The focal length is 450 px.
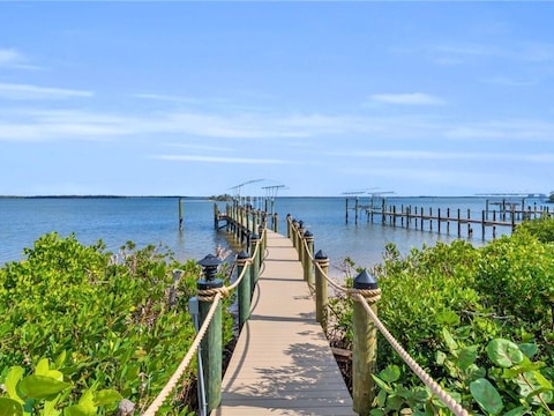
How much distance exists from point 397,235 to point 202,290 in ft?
113

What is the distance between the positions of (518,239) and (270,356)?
156 inches

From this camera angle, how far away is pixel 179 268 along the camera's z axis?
6429 millimetres

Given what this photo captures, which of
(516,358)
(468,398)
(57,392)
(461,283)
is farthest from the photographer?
(461,283)

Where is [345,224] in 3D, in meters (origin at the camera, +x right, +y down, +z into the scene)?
(7.69, 1.89, 50.27)

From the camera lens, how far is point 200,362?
3651 mm

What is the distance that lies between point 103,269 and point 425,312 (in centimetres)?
462

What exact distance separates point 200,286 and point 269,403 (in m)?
1.19

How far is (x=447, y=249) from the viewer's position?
643cm

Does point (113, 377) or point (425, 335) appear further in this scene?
point (425, 335)

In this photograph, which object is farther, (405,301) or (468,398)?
(405,301)

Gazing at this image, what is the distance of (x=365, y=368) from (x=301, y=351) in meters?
1.97

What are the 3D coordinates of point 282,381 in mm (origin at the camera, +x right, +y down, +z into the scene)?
(52, 1707, 4413)

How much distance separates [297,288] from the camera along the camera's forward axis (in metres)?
9.05

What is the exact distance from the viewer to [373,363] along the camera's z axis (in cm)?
342

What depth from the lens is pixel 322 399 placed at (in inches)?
158

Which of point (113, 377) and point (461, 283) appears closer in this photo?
point (113, 377)

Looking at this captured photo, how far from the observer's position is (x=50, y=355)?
9.06 feet

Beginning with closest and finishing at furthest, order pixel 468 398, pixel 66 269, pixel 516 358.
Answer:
pixel 516 358, pixel 468 398, pixel 66 269

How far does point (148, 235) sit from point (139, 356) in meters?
37.3

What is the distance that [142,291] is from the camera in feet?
16.1

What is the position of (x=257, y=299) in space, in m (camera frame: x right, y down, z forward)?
(-0.34, 1.65, 8.06)

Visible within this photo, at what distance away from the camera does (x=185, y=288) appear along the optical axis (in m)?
6.15
